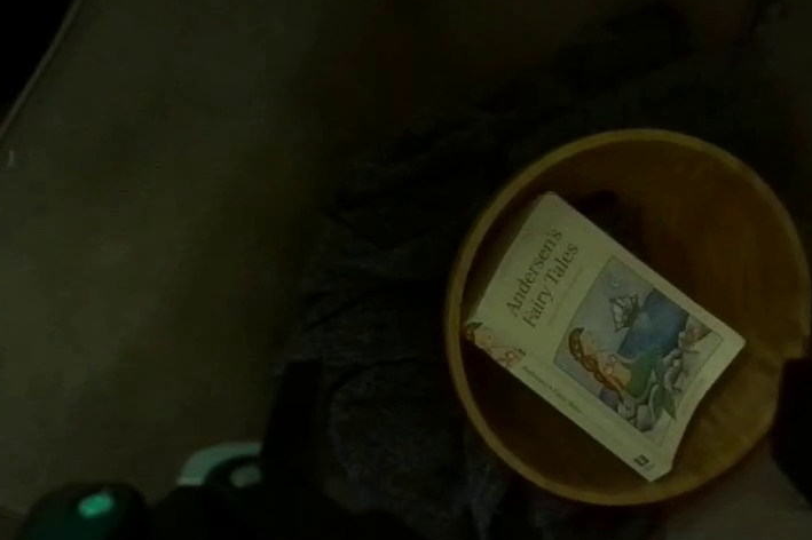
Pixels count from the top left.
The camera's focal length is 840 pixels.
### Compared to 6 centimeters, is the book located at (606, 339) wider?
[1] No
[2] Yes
2

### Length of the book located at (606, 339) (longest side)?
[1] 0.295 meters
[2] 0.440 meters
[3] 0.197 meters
3

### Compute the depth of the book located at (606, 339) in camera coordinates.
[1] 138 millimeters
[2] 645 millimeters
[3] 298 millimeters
2

